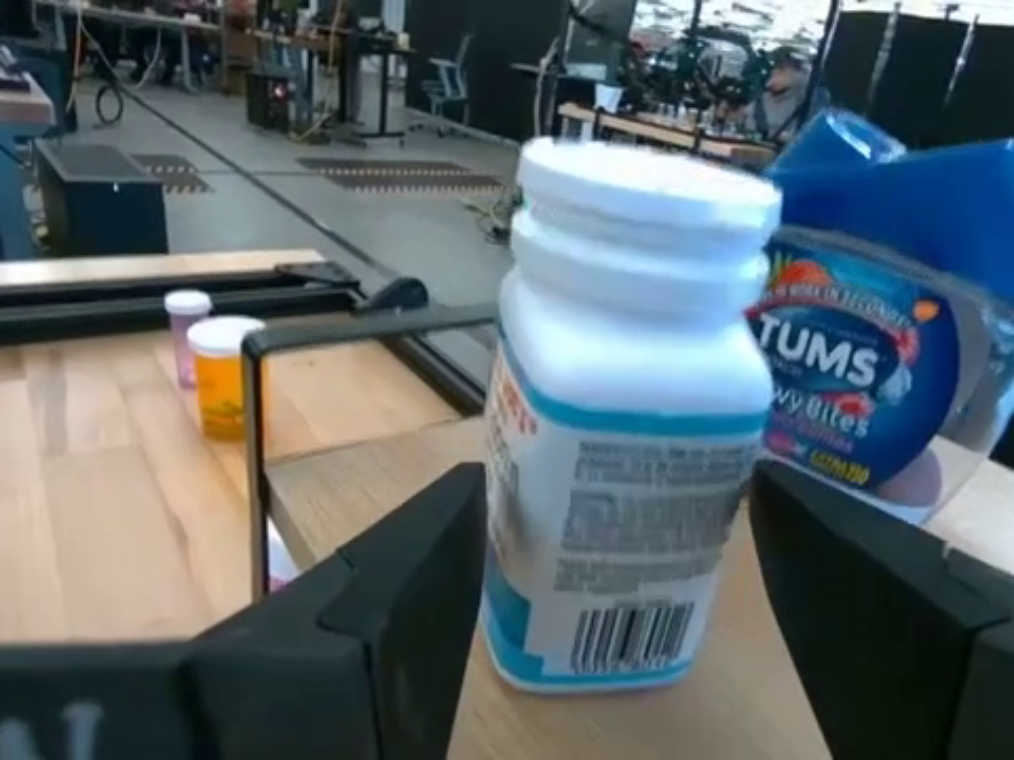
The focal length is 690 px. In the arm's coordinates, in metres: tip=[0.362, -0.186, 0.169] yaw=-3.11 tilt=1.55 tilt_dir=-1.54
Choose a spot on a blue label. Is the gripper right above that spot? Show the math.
Blue label: pixel (624, 425)
Going straight down, the gripper lands at: (633, 492)
Offset right in the image ≈ -0.004 m
Offset up in the image ≈ -0.012 m (as if seen from straight overhead; perspective puts the point's pixel above the landing spot)
Image right, in the arm's axes = (cos(yaw), sin(yaw)) = (cos(-3.11), sin(-3.11)) = (-1.000, -0.032)
Image up, in the arm's axes = (-sin(yaw), cos(yaw)) = (0.032, -1.000)
Move = offset right * image right + offset up * image up = -0.004 * (-1.000, -0.032) + (-0.012) * (0.032, -1.000) = (0.004, 0.012) m
Goal = tip + move = (0.362, -0.186) + (0.004, 0.012) = (0.366, -0.174) m
Length of the move = sqrt(0.004^2 + 0.012^2) = 0.013 m
Lined up (within 0.02 m)? 0.013 < 0.02, so yes
